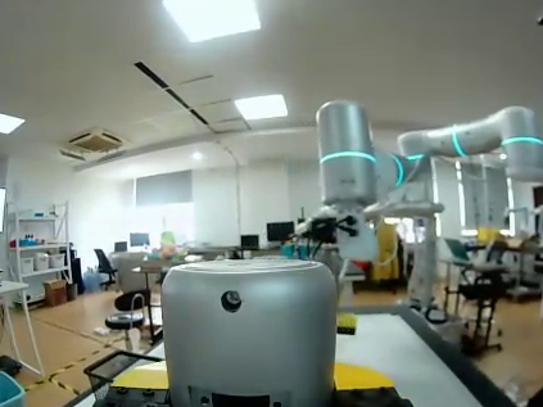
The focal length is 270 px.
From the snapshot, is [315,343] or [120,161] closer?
[315,343]

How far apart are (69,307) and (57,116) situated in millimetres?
2765

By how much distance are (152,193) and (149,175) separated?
0.404m

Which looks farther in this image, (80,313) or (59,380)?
(80,313)

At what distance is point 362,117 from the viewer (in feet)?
1.502

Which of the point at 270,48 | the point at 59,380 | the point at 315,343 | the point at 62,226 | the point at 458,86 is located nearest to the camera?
the point at 315,343

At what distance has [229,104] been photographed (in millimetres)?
3314

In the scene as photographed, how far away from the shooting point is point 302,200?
5.047 m

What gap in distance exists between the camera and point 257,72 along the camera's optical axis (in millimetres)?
2619

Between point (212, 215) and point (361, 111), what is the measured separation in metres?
4.795

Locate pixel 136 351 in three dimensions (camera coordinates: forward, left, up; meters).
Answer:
(1.918, 1.192, -1.263)

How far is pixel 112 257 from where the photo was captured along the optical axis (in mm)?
4758

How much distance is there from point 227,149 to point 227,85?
6.332 feet

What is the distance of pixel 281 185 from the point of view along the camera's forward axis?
200.80 inches

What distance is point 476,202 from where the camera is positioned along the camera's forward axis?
3.812 metres

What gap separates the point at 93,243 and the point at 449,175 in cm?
707.2

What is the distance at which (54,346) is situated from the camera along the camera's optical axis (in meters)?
1.733

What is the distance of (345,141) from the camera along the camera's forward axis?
1.440 feet

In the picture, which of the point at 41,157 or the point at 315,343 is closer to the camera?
the point at 315,343

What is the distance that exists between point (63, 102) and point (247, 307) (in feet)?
11.437

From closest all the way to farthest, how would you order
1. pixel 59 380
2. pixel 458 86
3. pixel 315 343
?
pixel 315 343 < pixel 59 380 < pixel 458 86

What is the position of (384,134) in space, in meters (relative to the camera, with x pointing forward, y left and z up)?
(4.104, -1.836, 1.184)

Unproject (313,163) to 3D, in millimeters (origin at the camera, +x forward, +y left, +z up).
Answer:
(5127, -805, 770)
